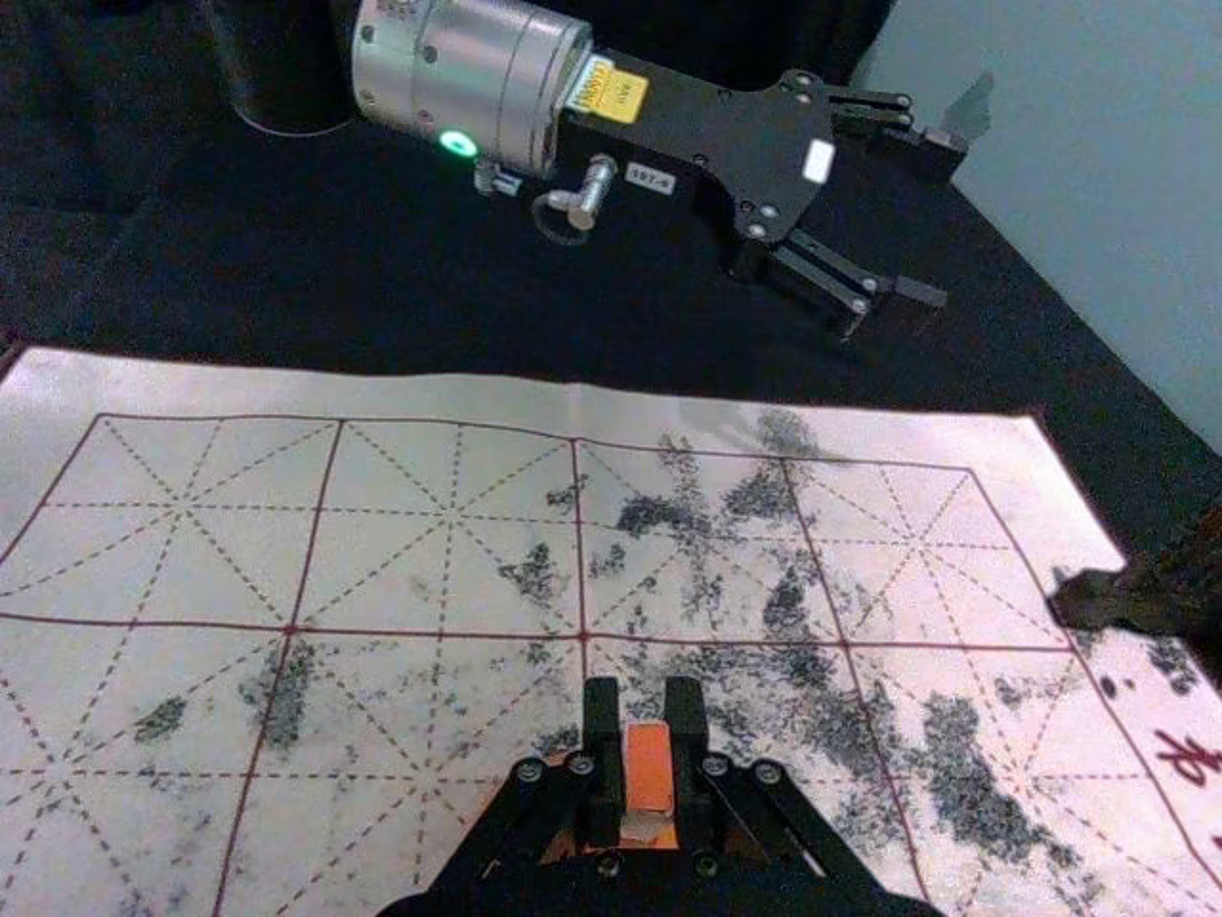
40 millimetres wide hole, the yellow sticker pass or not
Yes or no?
Yes

